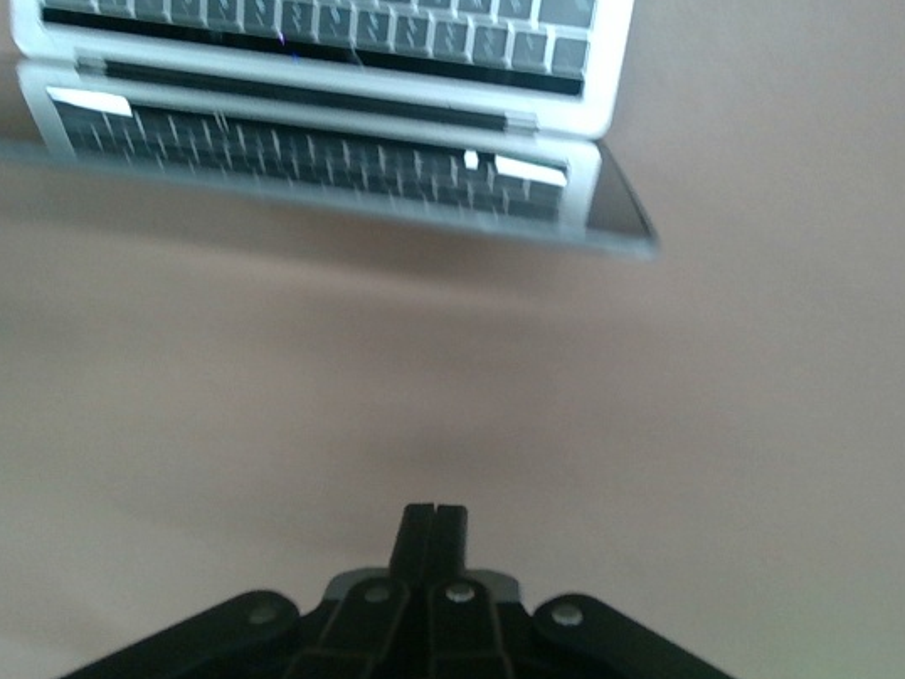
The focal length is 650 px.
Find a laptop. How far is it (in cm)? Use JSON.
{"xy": [401, 59], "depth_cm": 31.1}
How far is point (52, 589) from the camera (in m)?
0.421
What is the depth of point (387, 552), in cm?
38.8
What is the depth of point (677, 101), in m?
0.309
